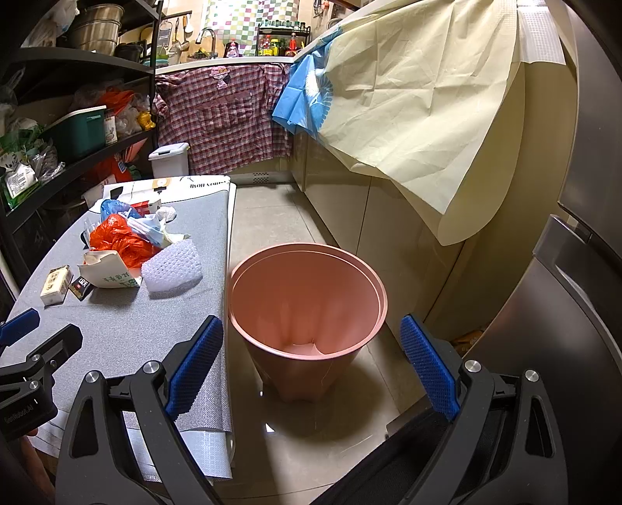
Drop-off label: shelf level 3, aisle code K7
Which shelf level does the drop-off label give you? Shelf level 3
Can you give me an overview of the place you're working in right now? This is a narrow kitchen with a shiny tiled floor and an open bin standing in the middle. A table covered with a grey cloth and scattered packaging is on the left, with dark shelves behind it. Cabinets partly draped with a pale sheet run along the right, and a checked cloth hangs below the counter at the back.
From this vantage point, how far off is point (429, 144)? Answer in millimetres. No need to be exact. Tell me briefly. 212 millimetres, roughly.
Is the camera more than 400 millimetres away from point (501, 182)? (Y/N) N
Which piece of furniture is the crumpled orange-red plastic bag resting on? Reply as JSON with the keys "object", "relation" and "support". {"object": "orange-red plastic bag", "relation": "on", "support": "table"}
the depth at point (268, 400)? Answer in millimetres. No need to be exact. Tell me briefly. Somewhere near 447 millimetres.
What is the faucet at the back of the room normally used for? Supplying water for washing
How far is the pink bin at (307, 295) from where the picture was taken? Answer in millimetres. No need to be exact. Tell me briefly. 503 millimetres or so.
